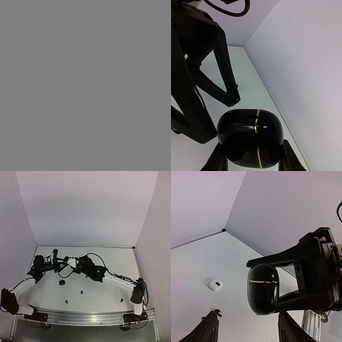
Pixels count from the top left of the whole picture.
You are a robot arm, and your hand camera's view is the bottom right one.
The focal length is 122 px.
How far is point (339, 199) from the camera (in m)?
0.517
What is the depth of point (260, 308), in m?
0.092
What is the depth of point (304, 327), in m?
0.445
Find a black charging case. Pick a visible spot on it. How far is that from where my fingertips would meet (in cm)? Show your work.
Where the fingertips would meet: pixel (249, 317), depth ≈ 9.3 cm
Black charging case: pixel (262, 288), depth ≈ 9.2 cm
Forward = object depth − fingertip depth = 9.2 − 9.3 = -0.1 cm
Right of the fingertips ≈ 1.1 cm
Down from the fingertips ≈ -2.6 cm
Straight-line distance = √(forward² + right² + down²) = √((-0.1)² + 1.1² + (-2.6)²) = 2.8 cm
